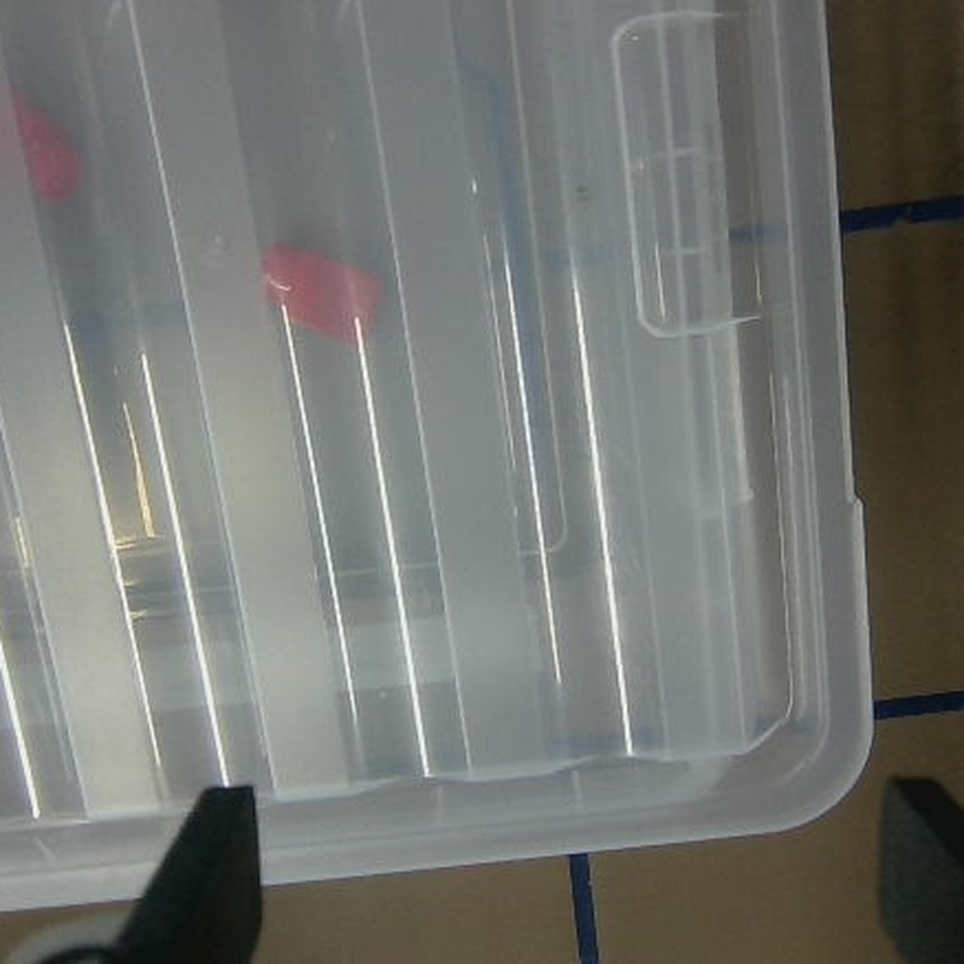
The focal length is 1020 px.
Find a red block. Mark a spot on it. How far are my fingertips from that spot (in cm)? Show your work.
Where the fingertips would meet: pixel (564, 811), depth ≈ 16.0 cm
Red block: pixel (322, 293), depth ≈ 37.3 cm
Ahead = object depth - fingertip depth = 37.3 - 16.0 = 21.3 cm
Right of the fingertips ≈ -7.4 cm
Down from the fingertips ≈ -11.0 cm
Distance = √(ahead² + right² + down²) = √(21.3² + (-7.4)² + (-11.0)²) = 25.1 cm
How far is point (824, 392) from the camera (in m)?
0.288
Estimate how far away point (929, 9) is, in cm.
44.0
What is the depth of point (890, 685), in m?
0.506
